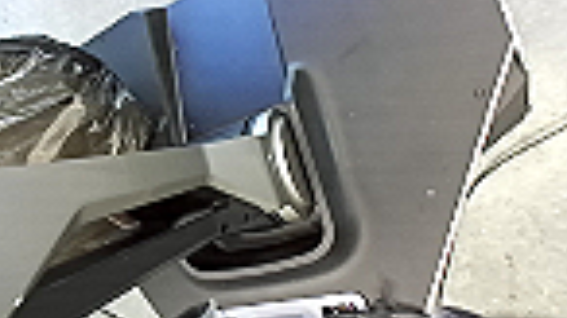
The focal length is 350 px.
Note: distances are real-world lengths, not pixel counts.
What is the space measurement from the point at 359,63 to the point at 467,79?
10.9 cm

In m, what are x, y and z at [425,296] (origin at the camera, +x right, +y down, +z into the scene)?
(0.145, 0.142, 0.366)

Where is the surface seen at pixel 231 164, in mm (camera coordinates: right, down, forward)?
(-43, 5, 286)

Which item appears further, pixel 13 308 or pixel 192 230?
pixel 192 230

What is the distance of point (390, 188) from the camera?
0.377 meters

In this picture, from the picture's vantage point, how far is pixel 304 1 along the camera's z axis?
1.335 feet

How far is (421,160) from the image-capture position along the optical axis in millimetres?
366

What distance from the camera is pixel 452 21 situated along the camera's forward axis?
0.354 m

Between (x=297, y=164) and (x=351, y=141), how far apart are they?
0.236ft

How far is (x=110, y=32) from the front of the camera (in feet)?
1.721

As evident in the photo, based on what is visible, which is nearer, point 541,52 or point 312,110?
point 312,110

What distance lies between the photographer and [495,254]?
2.142 feet

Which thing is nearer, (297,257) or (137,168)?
(137,168)

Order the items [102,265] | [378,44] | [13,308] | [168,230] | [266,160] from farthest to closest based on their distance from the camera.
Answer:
1. [378,44]
2. [266,160]
3. [168,230]
4. [102,265]
5. [13,308]

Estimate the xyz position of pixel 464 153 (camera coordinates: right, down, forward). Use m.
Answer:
(0.179, -0.006, 0.353)

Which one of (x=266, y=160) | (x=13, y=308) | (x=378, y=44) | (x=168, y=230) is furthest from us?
(x=378, y=44)

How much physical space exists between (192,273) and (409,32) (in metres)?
0.386

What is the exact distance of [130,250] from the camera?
197 mm

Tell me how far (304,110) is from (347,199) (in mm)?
112

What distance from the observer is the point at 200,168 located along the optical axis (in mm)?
248

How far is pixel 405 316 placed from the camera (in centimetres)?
36.6

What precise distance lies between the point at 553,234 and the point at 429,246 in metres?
0.408

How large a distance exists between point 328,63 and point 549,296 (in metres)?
0.598
